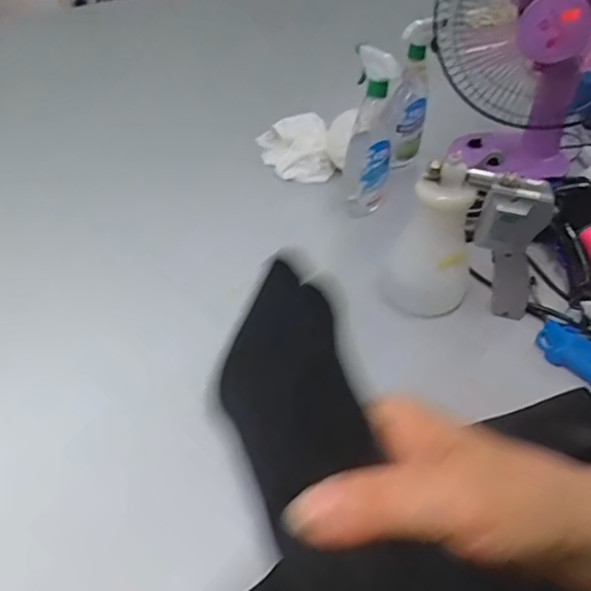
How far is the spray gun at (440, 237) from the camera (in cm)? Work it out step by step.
Opposite edges: (459, 161), (414, 316)
Actual span ≈ 20.6 cm
Span in the image = sqrt((459 - 414)^2 + (316 - 161)^2) = 161 px
Focal length ≈ 570 px
Distance from the camera = focal length * actual span / span in the image = 570 * 20.6 / 161 = 72.9 cm
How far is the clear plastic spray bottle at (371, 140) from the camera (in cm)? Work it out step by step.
Opposite edges: (380, 49), (361, 215)
Actual span ≈ 25.6 cm
Span in the image = sqrt((380 - 361)^2 + (215 - 49)^2) = 167 px
Distance from the camera = focal length * actual span / span in the image = 570 * 25.6 / 167 = 87.4 cm
